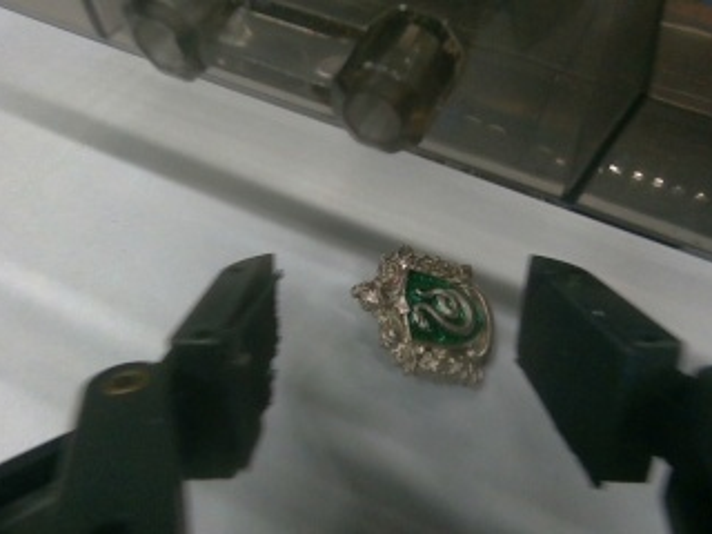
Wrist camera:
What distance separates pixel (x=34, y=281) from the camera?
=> Approximately 12.5 centimetres.
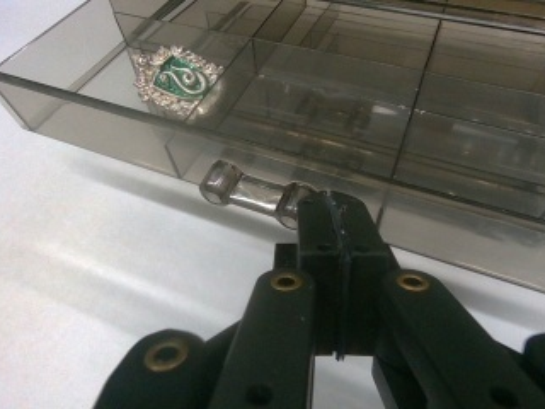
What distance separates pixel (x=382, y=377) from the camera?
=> Approximately 7.3 centimetres.
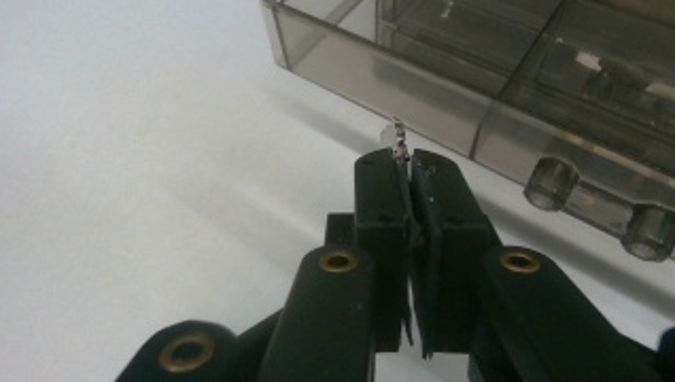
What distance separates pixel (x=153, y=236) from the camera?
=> Approximately 20.8 centimetres.
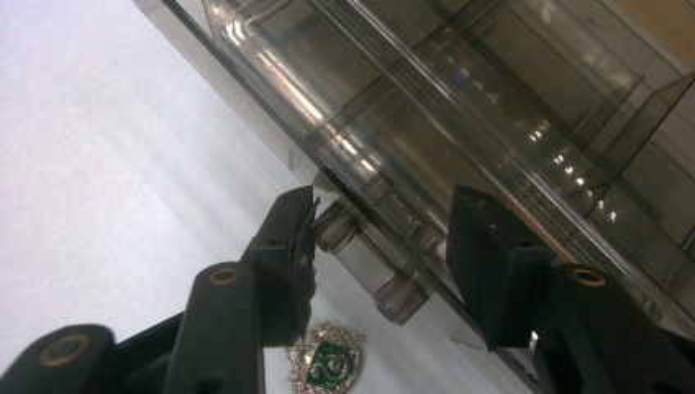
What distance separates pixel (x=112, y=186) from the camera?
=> Approximately 17.1 centimetres.
